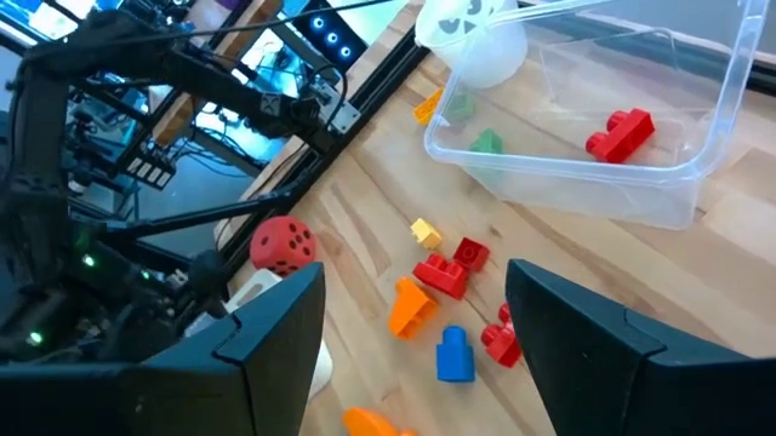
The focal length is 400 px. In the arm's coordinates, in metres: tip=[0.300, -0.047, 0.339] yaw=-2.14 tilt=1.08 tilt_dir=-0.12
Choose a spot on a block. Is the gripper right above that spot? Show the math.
Block: at (454, 350)
Going straight down, the gripper lands at: (649, 404)
Offset right in the image ≈ -0.165 m
Offset up in the image ≈ 0.063 m
Image right, in the arm's axes = (cos(yaw), sin(yaw)) = (cos(-2.14), sin(-2.14)) = (-0.539, -0.842)
Image up, in the arm's axes = (-sin(yaw), cos(yaw)) = (0.842, -0.539)
Move = offset right * image right + offset up * image up = -0.165 * (-0.539, -0.842) + 0.063 * (0.842, -0.539) = (0.142, 0.105) m
New position = tip + move = (0.300, -0.047) + (0.142, 0.105) = (0.442, 0.058) m
Distance to move = sqrt(0.142^2 + 0.105^2) = 0.177 m
Lined up (within 0.02 m)? 0.177 >= 0.02, so no
